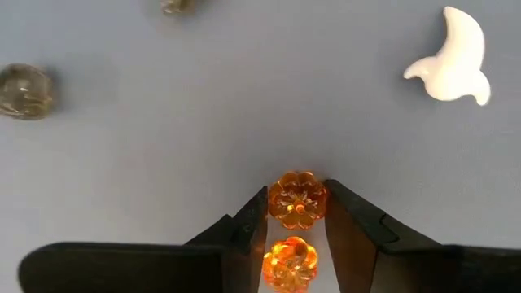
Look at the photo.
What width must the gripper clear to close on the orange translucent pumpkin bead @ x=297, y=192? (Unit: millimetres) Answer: It's about 21 mm across.
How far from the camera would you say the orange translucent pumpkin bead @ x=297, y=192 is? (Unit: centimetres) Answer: It's roughly 9.7 cm from the lens.
